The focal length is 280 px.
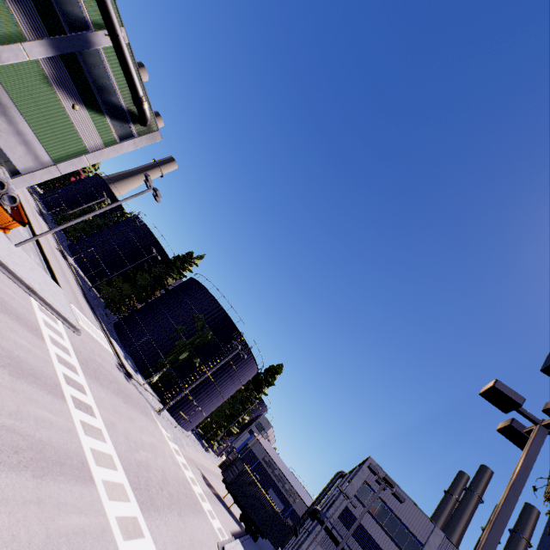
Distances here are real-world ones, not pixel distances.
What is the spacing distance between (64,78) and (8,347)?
22740 mm

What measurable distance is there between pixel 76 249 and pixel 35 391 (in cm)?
4230

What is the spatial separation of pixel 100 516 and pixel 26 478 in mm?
3185

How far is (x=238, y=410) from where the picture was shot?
45344 millimetres

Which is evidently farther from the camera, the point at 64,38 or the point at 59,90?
the point at 59,90

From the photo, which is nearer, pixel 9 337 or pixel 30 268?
pixel 9 337

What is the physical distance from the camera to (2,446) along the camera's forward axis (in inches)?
279

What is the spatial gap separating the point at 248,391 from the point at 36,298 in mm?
38392

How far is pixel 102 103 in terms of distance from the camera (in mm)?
24328

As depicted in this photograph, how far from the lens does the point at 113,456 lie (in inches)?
493

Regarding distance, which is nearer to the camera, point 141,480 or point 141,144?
point 141,480

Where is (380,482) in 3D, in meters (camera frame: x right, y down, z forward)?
(6.65, 13.11, 17.38)

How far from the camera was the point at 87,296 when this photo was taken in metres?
31.9

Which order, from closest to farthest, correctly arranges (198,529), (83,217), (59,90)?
1. (198,529)
2. (83,217)
3. (59,90)

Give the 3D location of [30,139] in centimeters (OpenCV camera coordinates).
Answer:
(-2002, -1108, 2252)

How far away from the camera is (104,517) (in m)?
9.05

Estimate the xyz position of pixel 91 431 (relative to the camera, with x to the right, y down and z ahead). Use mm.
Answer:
(-8053, 6884, 12070)

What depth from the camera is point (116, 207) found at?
59188 mm

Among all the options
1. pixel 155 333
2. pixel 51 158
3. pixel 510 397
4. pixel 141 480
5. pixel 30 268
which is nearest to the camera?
pixel 510 397

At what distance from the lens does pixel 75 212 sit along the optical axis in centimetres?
5334

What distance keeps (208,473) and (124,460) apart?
23.4 m

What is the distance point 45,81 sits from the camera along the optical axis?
2127cm

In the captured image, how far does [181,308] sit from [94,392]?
2117cm
